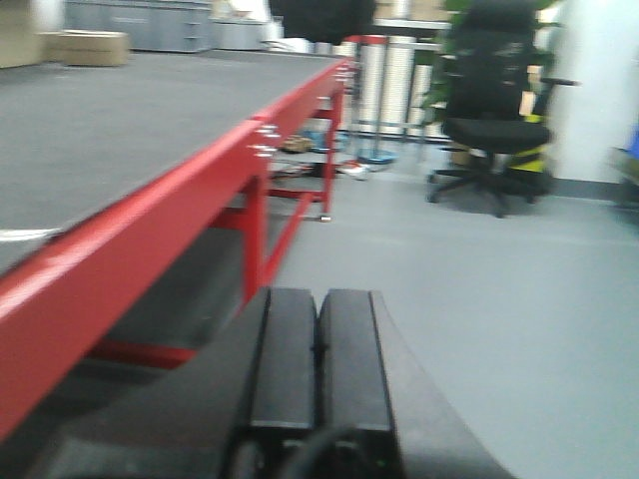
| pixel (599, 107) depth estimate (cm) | 289.8 |
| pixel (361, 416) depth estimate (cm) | 7.9 |
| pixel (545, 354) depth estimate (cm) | 158.7 |
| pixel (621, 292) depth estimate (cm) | 197.8 |
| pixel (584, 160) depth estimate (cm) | 301.6 |
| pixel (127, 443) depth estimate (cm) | 6.4 |
